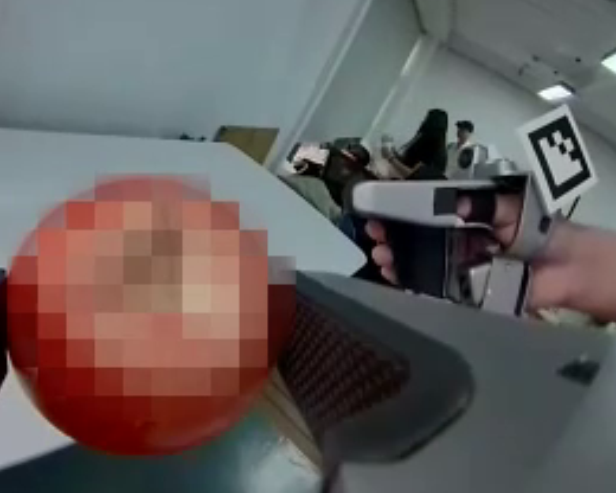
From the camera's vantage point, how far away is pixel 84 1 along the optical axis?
0.529 m

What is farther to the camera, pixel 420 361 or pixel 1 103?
pixel 1 103

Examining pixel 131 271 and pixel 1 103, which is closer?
pixel 131 271

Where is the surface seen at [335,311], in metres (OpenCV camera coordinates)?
(0.006, 0.013, 0.082)

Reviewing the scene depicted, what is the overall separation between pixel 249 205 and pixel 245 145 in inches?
34.88

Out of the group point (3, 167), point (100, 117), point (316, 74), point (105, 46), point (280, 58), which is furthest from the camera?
point (316, 74)

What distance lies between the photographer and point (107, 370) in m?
0.070

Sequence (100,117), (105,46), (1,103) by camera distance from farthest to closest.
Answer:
(100,117)
(105,46)
(1,103)

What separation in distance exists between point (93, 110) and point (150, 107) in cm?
22.2

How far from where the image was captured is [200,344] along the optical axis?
79 mm

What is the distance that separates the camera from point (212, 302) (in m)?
0.082

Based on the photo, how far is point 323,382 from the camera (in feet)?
0.293

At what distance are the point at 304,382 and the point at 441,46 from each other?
19.813 ft

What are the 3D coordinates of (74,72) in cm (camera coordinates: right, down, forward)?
(-53.1, -39.1, 64.4)

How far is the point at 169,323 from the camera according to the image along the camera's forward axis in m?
0.076

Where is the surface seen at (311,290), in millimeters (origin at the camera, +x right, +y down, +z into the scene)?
(1, 10, 91)

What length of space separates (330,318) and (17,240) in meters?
0.501

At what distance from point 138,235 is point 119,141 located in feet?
2.802

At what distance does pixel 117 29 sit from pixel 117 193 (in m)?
0.857

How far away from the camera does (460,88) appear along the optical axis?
519.9 cm

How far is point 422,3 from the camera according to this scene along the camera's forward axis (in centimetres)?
348.8

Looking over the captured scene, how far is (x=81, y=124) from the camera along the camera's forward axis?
2.556ft

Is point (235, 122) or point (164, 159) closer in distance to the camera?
point (164, 159)
